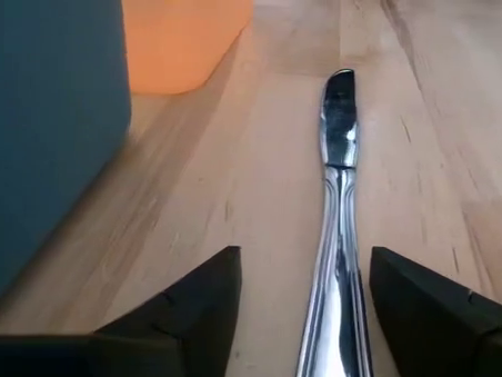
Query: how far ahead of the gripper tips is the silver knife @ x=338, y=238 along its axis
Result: 7 millimeters
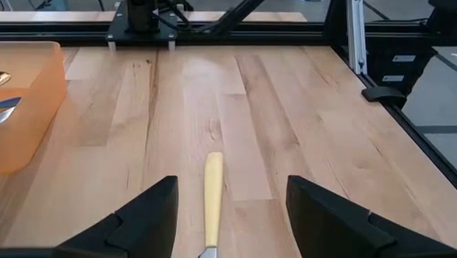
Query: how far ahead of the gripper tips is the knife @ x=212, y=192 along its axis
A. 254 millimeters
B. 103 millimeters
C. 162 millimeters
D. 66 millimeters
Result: C
